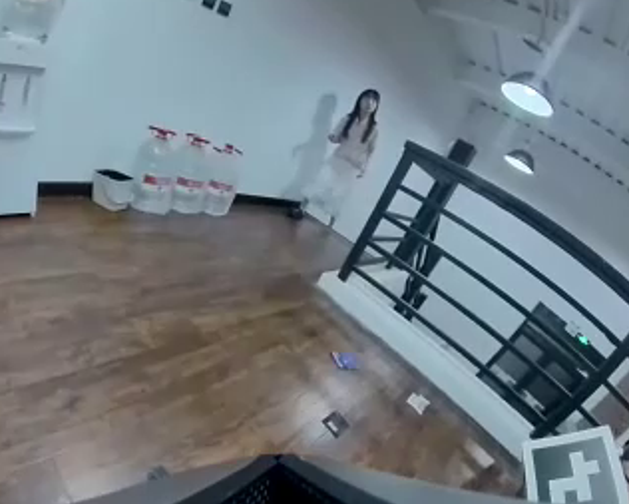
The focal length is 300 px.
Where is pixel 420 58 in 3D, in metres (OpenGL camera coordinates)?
(1.369, 2.453, -3.575)

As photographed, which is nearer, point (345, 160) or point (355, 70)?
point (355, 70)

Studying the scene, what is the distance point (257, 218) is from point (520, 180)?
5221mm

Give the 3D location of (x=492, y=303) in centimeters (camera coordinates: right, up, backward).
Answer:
(340.4, -86.9, -536.6)

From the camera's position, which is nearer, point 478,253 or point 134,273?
point 134,273

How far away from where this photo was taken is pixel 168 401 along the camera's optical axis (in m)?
0.729

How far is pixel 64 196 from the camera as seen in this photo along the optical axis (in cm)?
149.6

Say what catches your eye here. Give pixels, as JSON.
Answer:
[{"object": "water dispenser", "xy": [14, 112]}]

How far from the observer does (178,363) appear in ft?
2.862

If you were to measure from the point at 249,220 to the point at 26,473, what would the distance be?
2230 millimetres

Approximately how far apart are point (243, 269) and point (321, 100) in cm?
195.5

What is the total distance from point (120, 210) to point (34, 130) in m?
0.709

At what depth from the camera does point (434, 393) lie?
140.6 centimetres

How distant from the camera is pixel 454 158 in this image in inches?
96.44

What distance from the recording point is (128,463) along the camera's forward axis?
0.516m

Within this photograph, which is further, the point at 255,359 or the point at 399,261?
the point at 399,261

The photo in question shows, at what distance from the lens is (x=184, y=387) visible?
0.798 m

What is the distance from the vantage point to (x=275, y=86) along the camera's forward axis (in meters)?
2.344
